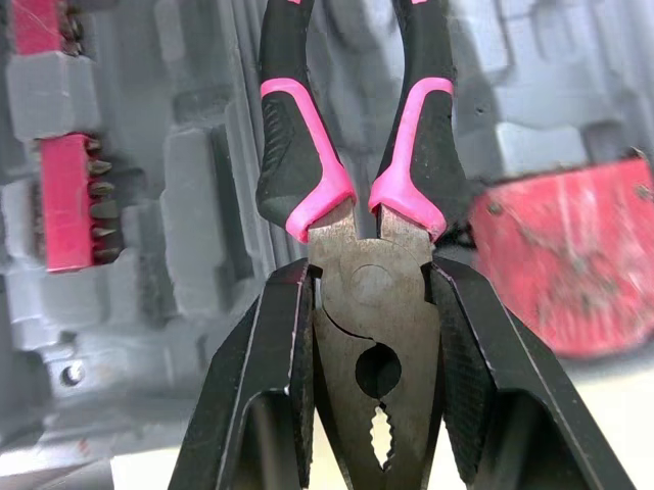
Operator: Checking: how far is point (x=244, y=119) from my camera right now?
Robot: 0.140 m.
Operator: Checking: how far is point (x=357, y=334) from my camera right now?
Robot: 0.080 m.
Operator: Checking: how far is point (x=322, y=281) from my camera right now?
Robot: 0.085 m.
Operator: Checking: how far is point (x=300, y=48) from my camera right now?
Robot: 0.100 m.
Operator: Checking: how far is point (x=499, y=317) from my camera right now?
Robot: 0.066 m.
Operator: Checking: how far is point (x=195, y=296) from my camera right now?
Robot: 0.139 m.
